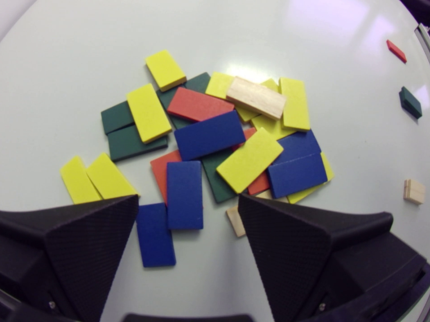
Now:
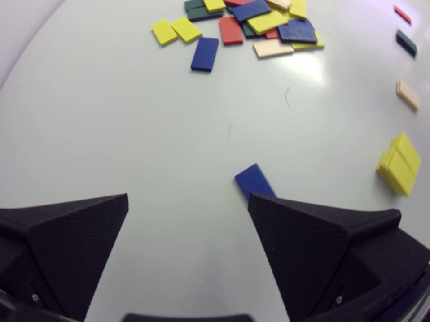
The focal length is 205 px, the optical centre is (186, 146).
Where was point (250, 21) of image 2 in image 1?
[219, 165]
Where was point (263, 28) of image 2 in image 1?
[243, 179]
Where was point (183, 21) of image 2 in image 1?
[103, 166]
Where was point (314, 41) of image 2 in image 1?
[321, 182]
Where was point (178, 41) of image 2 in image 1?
hidden
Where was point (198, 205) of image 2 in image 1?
out of view
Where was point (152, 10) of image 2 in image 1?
[57, 127]
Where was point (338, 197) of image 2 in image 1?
out of view
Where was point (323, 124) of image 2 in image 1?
hidden
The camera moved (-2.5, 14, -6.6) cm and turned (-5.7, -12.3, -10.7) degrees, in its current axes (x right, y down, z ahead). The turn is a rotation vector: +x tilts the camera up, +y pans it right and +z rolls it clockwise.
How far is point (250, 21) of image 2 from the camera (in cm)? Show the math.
In image 1: (219, 165)
Lens distortion: too large to triangulate
Estimated depth ~ 18.2 cm
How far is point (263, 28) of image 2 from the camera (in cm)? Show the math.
In image 1: (243, 179)
Lens distortion: too large to triangulate
Estimated depth ~ 17.6 cm
